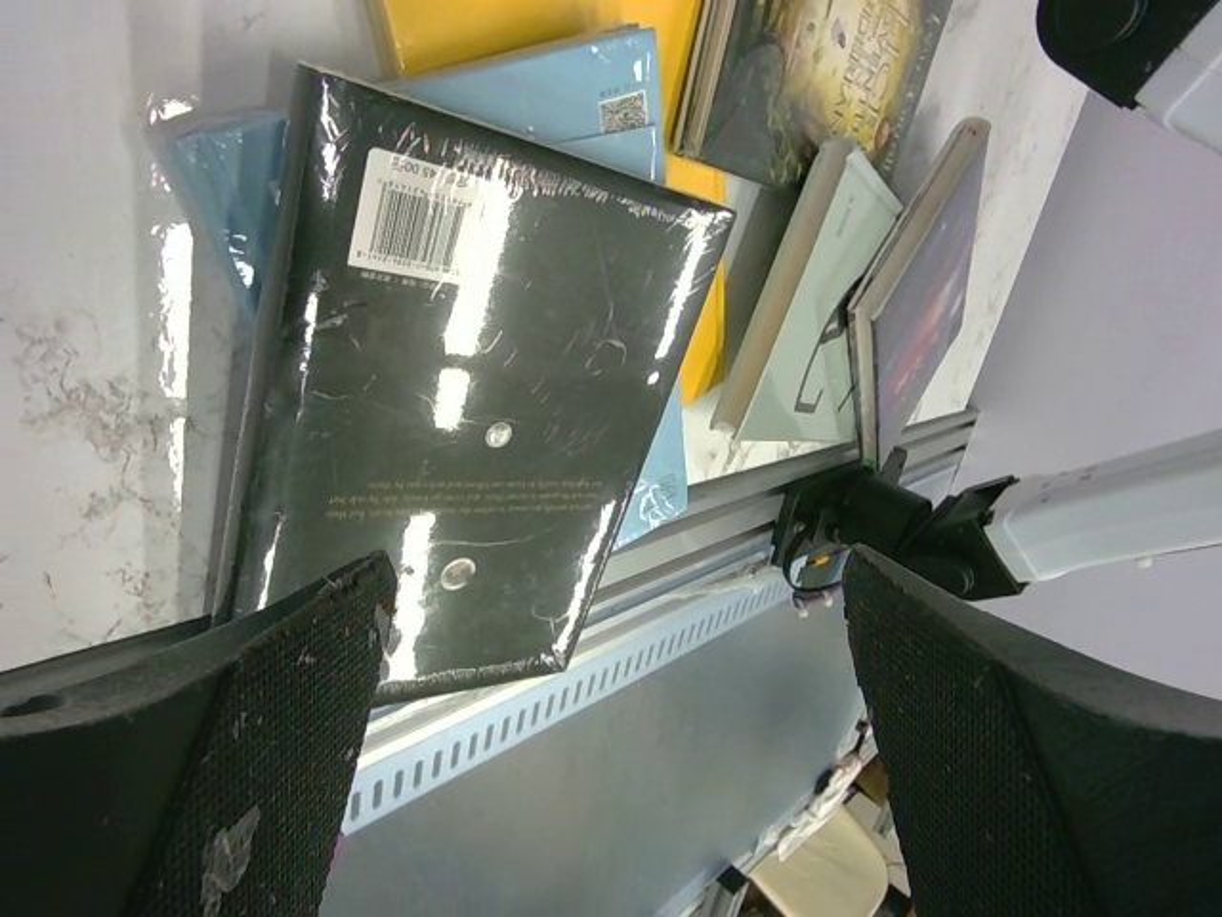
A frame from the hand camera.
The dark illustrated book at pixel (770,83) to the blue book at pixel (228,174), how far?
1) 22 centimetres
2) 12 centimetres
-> 1)
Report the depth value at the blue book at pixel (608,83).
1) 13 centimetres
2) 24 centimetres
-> 2)
